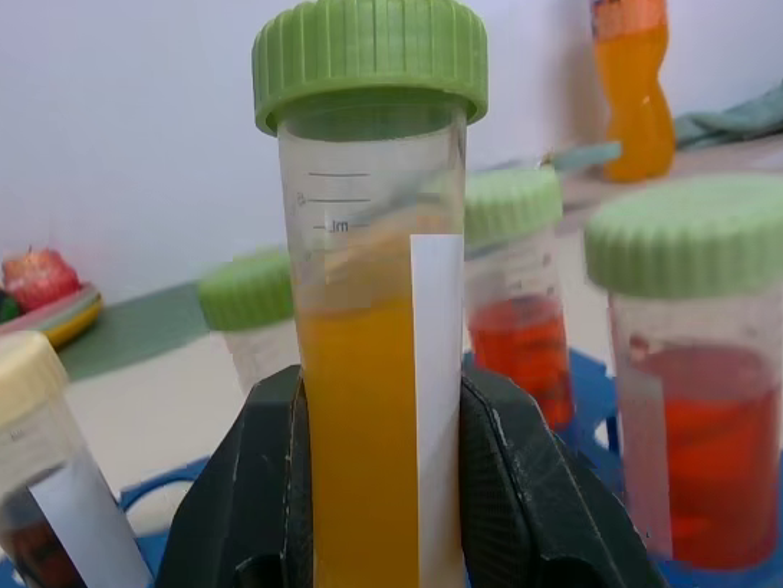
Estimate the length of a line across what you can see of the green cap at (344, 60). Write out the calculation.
Real span: about 3.1 cm
Opposite edges: (253, 67), (486, 51)
Span in the image = sqrt((486 - 253)^2 + (67 - 51)^2) = 234 px
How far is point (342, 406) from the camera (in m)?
0.079
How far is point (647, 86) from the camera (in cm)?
51.7
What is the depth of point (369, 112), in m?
0.073
